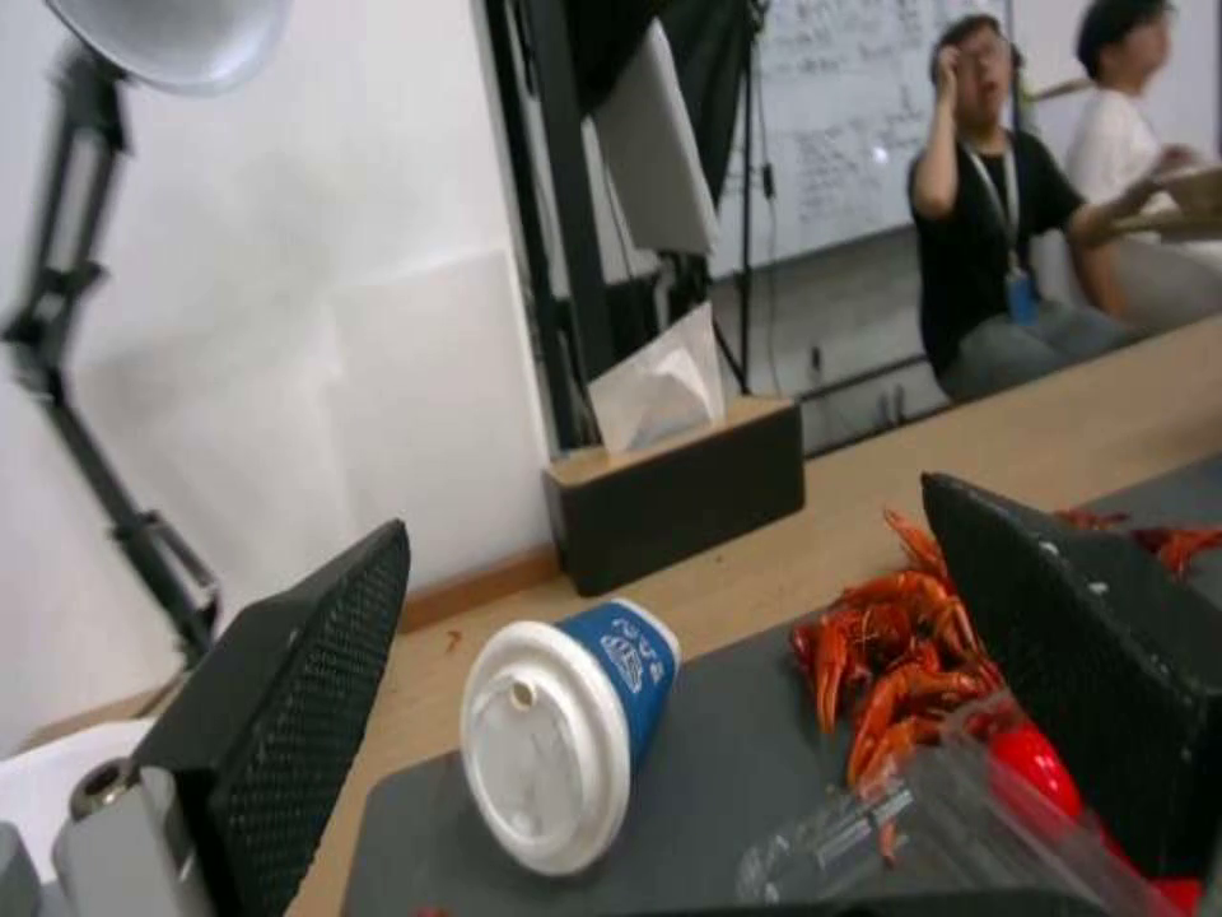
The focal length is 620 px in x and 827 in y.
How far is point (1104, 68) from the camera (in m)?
1.898
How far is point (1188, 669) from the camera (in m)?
0.069
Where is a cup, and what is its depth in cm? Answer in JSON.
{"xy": [561, 698], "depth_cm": 26.7}
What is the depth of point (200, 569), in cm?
43.0
